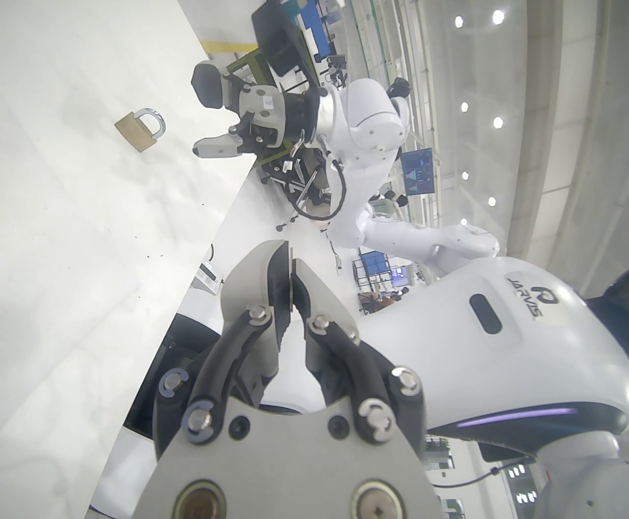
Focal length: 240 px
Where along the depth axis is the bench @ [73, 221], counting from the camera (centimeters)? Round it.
23
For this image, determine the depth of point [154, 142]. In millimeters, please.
317
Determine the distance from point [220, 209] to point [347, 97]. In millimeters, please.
305
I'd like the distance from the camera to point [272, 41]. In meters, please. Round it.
0.19
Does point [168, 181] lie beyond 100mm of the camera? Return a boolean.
true
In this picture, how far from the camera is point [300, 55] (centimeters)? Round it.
21
